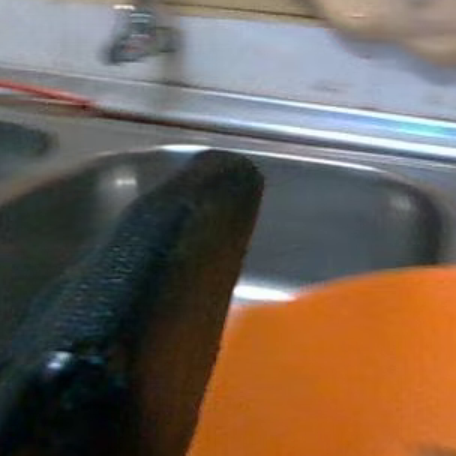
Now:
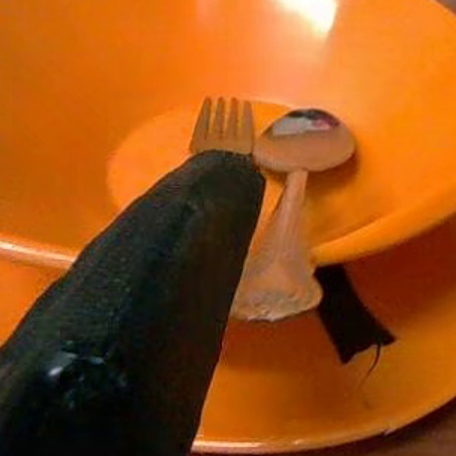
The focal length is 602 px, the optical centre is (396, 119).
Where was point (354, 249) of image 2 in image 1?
out of view
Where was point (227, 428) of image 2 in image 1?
out of view
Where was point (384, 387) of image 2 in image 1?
out of view
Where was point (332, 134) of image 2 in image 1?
out of view
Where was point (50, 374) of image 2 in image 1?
on the gripper
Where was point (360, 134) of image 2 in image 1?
out of view
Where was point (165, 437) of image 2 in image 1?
on the gripper
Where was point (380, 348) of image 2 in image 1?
out of view
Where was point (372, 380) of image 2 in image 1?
out of view
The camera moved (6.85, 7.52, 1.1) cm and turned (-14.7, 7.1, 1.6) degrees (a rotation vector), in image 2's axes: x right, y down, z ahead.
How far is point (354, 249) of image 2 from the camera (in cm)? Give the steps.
In image 1: out of view, so can't triangulate
Depth ≈ 13.8 cm
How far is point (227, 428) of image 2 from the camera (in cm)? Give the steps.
In image 1: out of view, so can't triangulate
Depth ≈ 14.5 cm
